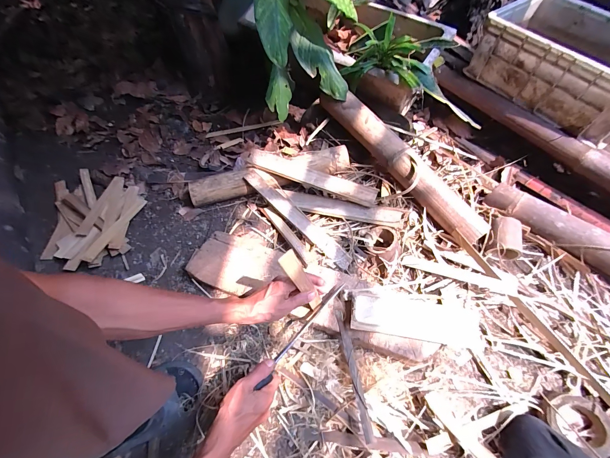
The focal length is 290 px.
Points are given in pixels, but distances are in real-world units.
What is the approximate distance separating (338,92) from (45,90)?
1.431m

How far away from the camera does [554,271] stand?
64.1 cm

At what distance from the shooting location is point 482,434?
476mm

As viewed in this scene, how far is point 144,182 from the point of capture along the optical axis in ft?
2.896

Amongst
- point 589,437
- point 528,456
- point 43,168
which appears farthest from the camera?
point 43,168

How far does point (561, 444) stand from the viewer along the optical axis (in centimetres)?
42.2

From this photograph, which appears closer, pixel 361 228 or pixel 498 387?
pixel 498 387

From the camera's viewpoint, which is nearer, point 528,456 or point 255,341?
point 528,456

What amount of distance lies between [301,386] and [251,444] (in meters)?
0.132

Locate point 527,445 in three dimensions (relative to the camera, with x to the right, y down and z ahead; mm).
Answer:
(331, 322, 433)

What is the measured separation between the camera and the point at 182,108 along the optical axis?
112.4cm

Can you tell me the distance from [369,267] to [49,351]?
1.856 ft

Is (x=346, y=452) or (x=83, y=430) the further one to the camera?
(x=346, y=452)

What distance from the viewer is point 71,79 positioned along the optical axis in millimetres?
1360

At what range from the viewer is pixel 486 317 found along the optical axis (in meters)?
0.600

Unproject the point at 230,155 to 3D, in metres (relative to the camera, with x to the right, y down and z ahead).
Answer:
(-0.233, -0.230, 0.915)

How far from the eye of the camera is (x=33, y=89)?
1.334 m

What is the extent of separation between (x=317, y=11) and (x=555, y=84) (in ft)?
2.246

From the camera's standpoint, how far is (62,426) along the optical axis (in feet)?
0.813

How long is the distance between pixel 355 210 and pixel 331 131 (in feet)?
1.065

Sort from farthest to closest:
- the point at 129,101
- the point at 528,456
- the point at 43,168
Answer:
the point at 129,101, the point at 43,168, the point at 528,456

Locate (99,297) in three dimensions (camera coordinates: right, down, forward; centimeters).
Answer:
(-25.4, 8.4, 36.0)

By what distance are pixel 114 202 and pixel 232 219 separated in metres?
0.334
